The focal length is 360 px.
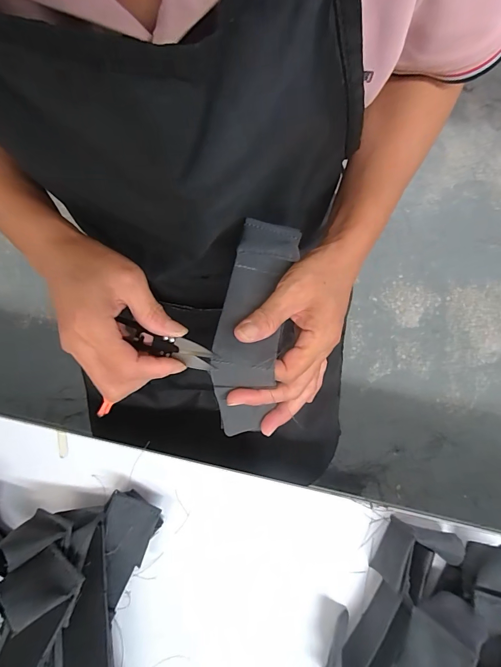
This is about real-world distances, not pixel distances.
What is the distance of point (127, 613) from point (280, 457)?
0.253 m

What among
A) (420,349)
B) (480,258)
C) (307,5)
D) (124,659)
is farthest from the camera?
(480,258)

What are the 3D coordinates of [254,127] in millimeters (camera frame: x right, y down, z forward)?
(2, -103, 179)

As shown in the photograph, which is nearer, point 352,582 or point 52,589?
point 52,589

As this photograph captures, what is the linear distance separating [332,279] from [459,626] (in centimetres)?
28.2

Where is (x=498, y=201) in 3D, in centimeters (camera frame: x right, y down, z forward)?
(99.9, -53.3, 145.0)

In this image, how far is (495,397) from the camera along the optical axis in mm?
1176

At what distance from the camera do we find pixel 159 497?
363 mm

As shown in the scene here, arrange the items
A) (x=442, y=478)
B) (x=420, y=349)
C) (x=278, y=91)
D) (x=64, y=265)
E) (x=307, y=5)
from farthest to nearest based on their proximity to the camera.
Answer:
(x=420, y=349), (x=442, y=478), (x=64, y=265), (x=278, y=91), (x=307, y=5)

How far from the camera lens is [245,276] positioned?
27.9 cm

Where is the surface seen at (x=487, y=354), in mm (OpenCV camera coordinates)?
(800, 70, 1214)

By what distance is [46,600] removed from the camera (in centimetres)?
26.8

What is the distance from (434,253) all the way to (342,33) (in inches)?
53.65

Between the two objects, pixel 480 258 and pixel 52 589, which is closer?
pixel 52 589

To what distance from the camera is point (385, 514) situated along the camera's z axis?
13.99 inches

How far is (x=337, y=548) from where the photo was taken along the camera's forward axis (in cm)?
35.9

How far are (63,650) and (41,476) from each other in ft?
0.490

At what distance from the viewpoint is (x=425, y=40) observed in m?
0.231

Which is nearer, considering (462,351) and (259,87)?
(259,87)

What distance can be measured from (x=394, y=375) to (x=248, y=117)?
1146 mm

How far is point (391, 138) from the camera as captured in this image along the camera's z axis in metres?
0.282

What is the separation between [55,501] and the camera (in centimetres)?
36.2

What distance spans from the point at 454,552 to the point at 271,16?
1.303 feet
